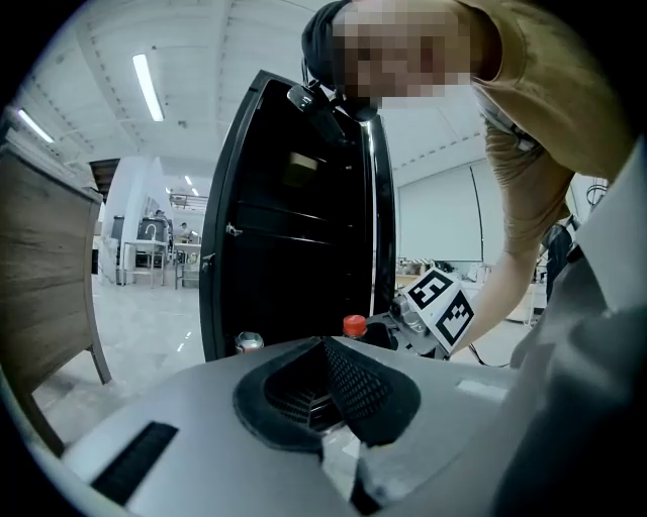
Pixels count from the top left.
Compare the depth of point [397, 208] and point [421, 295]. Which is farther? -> Point [397, 208]
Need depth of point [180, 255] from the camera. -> 2.38 m
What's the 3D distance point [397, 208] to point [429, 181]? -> 1.00 m
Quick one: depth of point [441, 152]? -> 2.28 m
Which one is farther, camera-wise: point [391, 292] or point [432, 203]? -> Point [432, 203]
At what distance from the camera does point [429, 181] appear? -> 2.81 m
